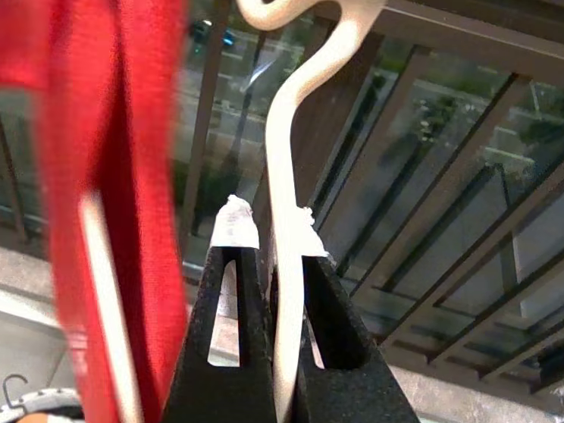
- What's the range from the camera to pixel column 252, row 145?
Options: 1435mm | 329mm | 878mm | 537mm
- 878mm
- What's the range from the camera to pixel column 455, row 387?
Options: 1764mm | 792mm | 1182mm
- 1182mm
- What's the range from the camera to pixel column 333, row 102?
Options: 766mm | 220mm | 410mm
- 766mm
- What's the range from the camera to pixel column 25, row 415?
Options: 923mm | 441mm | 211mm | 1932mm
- 923mm
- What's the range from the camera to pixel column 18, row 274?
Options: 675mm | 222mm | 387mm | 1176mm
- 1176mm
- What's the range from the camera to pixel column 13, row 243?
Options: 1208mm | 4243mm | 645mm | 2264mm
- 1208mm
